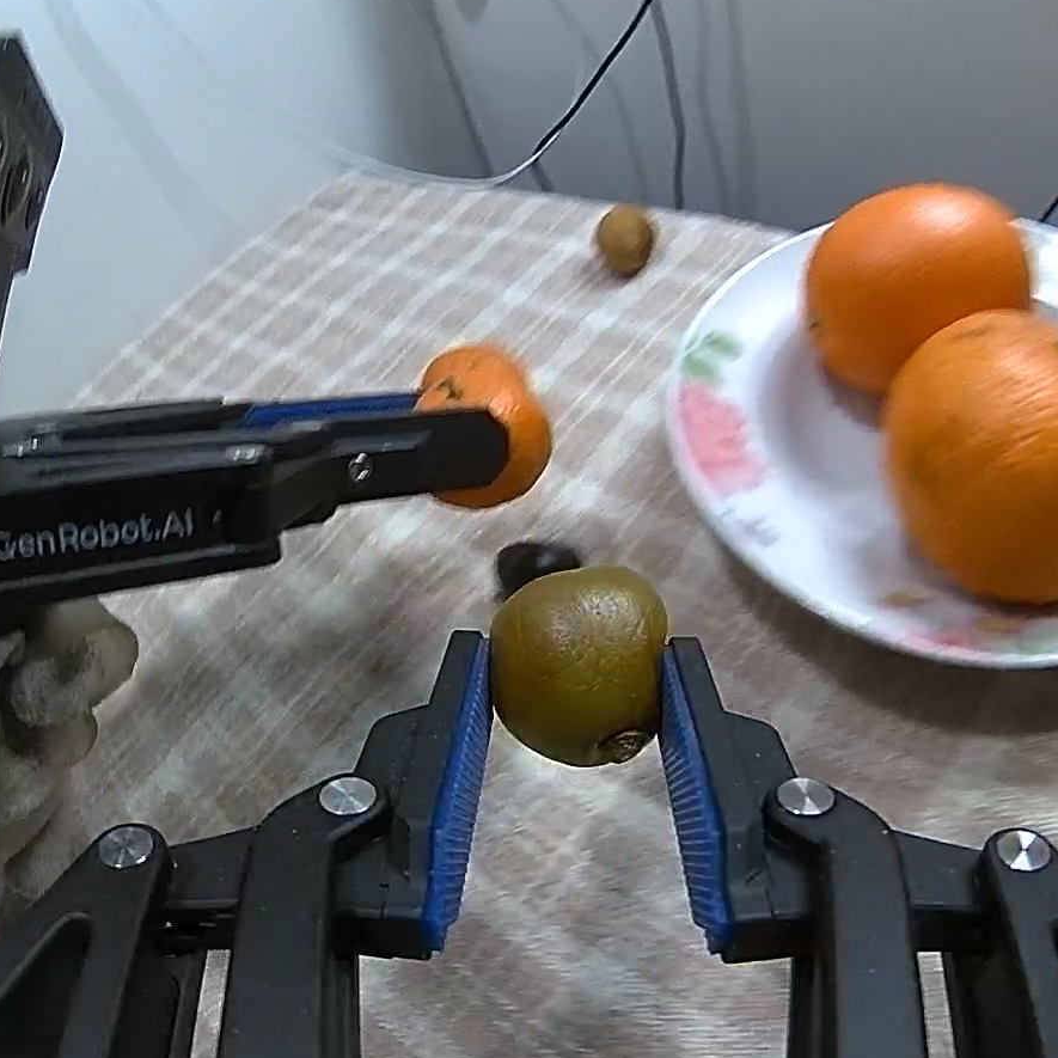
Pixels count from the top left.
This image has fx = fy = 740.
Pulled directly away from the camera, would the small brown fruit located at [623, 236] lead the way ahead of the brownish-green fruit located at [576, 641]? yes
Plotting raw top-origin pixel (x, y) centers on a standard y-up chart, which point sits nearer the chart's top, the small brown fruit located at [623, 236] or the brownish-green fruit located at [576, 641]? the brownish-green fruit
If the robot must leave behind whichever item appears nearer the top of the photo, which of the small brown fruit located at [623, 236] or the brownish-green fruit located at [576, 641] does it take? the brownish-green fruit
